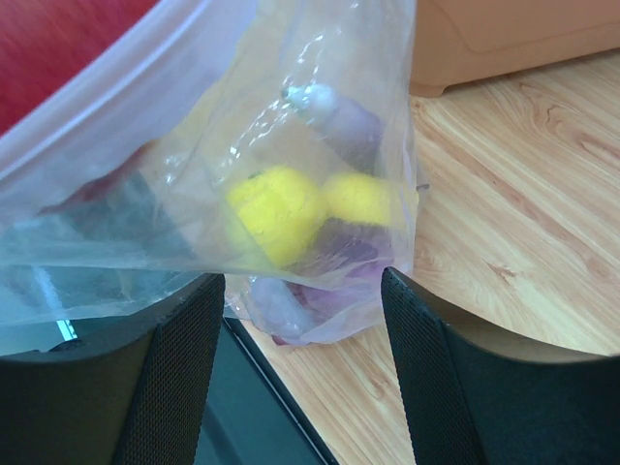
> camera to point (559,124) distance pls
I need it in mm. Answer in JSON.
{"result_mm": 366}
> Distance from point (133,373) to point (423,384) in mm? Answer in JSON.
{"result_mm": 73}
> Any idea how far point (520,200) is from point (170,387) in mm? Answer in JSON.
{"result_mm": 346}
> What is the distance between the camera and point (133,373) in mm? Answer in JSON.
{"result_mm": 72}
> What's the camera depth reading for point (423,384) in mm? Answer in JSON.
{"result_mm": 101}
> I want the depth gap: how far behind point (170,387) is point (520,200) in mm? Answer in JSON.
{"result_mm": 249}
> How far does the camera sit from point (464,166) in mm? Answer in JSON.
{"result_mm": 364}
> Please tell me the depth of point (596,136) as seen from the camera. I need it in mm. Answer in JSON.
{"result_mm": 355}
